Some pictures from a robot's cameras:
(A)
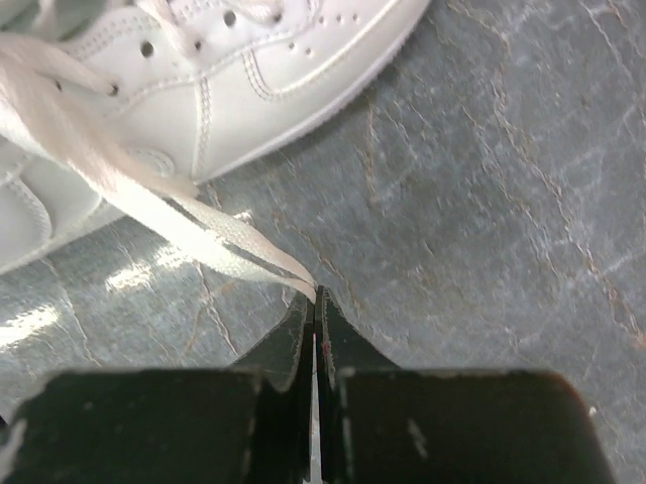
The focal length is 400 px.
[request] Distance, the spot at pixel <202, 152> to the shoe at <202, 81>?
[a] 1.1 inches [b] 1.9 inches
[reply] a
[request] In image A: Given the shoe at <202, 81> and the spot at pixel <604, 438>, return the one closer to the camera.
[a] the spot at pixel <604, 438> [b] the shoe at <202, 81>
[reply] b
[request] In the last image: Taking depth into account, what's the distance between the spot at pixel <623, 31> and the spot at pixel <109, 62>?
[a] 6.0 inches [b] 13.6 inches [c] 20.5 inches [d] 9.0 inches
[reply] d
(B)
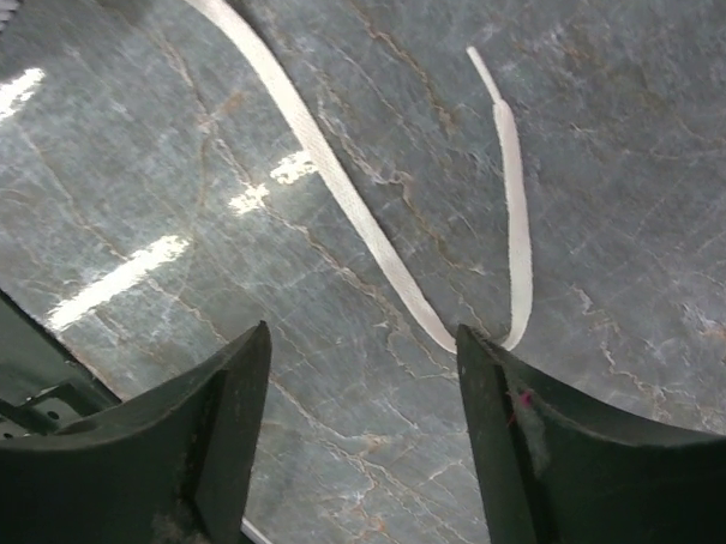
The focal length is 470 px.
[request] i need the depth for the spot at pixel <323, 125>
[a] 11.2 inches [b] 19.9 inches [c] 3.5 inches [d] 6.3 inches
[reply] d
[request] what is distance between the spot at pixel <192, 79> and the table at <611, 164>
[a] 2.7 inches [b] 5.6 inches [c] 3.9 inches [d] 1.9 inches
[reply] b
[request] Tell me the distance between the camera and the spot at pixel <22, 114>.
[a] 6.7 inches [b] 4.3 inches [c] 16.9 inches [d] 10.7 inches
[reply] a
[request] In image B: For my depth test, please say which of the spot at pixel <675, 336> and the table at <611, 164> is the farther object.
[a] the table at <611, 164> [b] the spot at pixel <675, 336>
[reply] b
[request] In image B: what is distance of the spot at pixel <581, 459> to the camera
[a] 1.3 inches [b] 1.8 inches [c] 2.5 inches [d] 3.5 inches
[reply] c
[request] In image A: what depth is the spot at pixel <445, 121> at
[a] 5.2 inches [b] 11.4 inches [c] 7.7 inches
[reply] c
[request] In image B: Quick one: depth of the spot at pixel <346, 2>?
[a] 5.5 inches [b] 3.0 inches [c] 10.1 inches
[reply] a
